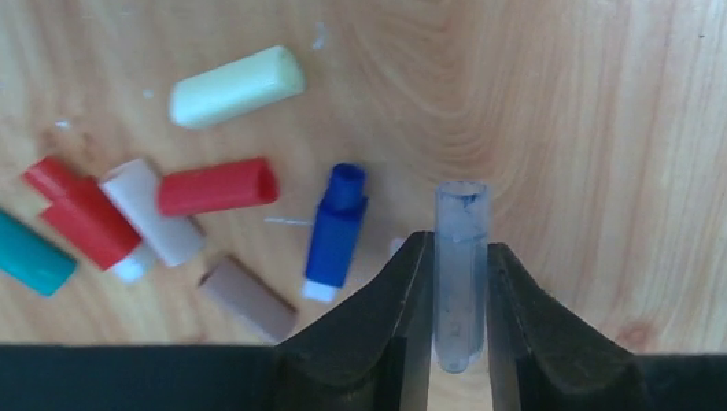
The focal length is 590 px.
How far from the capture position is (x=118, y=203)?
17.0 cm

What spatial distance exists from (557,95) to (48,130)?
5.38 inches

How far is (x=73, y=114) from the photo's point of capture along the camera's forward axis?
0.170m

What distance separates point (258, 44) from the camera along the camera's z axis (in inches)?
5.78

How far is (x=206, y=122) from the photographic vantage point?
151 mm

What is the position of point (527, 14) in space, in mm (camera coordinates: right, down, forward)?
(37, -43, 128)

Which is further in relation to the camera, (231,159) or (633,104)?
(231,159)

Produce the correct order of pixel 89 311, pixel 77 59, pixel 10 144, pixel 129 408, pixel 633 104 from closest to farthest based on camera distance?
pixel 129 408 → pixel 633 104 → pixel 77 59 → pixel 10 144 → pixel 89 311

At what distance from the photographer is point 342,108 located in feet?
0.496

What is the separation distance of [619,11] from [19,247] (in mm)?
179

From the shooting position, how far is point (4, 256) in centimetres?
19.0

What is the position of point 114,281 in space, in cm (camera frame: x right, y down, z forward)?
(-7.7, 2.4, 20.3)

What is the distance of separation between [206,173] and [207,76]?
29mm

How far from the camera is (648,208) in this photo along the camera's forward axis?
0.482ft

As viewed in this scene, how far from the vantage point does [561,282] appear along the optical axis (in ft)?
0.545

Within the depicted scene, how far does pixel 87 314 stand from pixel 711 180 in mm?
198

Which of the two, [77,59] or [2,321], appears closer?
[77,59]

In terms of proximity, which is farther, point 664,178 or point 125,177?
point 125,177

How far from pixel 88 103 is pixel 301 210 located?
61mm

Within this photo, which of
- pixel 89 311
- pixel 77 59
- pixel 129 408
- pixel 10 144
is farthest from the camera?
pixel 89 311

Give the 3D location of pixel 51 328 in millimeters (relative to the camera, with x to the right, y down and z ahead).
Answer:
(-104, 41, 222)

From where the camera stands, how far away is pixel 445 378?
0.198 meters
